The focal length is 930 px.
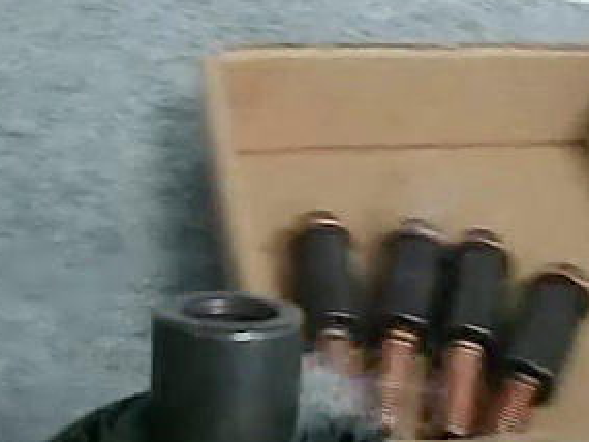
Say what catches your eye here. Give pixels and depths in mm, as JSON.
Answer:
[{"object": "dark grey sleeve", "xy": [224, 438], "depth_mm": 102}]

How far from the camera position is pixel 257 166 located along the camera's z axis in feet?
1.07

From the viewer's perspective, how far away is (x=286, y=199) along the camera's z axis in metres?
0.31

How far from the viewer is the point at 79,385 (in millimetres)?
246

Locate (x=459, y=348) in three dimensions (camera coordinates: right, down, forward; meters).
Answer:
(0.045, 0.035, 0.255)

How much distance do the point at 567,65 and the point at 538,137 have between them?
0.097ft

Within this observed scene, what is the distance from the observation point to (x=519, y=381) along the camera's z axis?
249 mm

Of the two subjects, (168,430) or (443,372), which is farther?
(443,372)

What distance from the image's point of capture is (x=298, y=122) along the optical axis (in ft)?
1.08

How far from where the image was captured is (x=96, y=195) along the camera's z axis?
0.30 m

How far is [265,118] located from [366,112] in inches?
1.41

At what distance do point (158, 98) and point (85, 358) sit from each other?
0.13 m

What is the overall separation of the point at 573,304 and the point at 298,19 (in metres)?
0.20

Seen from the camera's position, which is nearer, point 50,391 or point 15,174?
point 50,391

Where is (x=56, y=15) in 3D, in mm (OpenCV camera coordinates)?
(-99, -86, 390)

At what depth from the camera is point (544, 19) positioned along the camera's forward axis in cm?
43.4

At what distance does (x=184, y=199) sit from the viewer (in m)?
0.31

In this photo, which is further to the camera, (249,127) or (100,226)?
(249,127)
